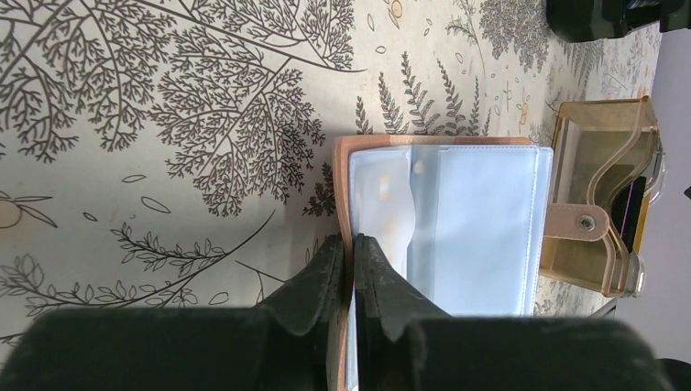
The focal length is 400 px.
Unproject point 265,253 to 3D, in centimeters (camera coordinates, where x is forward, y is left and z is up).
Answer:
(14.4, 2.9, -2.1)

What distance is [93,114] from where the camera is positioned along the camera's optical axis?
0.100m

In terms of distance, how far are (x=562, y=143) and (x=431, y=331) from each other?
364mm

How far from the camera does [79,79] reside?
0.319 feet

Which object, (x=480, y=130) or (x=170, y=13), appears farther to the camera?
(x=480, y=130)

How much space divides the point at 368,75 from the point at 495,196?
0.085 m

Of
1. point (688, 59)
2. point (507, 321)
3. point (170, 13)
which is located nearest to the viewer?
point (507, 321)

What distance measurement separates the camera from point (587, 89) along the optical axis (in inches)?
15.78

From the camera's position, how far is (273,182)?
14.2cm

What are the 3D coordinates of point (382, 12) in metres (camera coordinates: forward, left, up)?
(0.169, -0.016, 0.079)

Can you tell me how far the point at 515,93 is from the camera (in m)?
0.276

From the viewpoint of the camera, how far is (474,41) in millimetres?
225

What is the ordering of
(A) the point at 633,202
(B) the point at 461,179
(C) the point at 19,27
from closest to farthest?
1. (C) the point at 19,27
2. (B) the point at 461,179
3. (A) the point at 633,202

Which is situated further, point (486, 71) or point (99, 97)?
point (486, 71)

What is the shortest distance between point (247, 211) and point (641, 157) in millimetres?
371

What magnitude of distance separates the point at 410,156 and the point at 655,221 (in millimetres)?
742

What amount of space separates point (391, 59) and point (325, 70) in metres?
0.040

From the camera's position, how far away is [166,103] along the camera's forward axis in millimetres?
112

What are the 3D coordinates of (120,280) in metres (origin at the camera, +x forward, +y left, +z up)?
(0.110, 0.062, -0.024)

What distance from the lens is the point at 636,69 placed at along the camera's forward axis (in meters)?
0.570

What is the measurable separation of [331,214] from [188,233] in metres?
0.060

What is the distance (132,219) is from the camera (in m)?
0.110

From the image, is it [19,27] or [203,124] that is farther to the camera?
[203,124]
